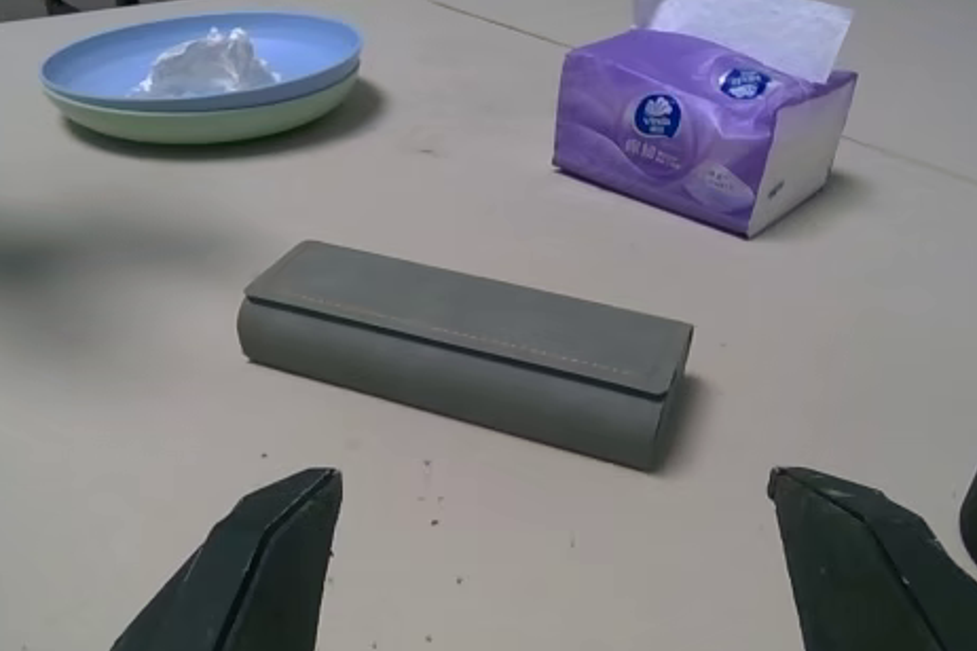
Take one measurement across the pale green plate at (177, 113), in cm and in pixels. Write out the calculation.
True size ≈ 14.5 cm
Opposite edges: (70, 120), (336, 105)
Apparent size = √((336 − 70)² + (120 − 105)²) = 266 px
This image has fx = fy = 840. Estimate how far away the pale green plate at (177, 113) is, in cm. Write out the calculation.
Depth = focal length × true size ÷ apparent size = 840 × 14.5 ÷ 266 = 45.8 cm
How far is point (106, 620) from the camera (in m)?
0.205
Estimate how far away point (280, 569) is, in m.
0.099
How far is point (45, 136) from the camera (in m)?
0.461
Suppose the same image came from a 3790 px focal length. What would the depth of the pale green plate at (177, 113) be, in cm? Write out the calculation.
Depth = focal length × true size ÷ apparent size = 3790 × 14.5 ÷ 266 = 206.6 cm
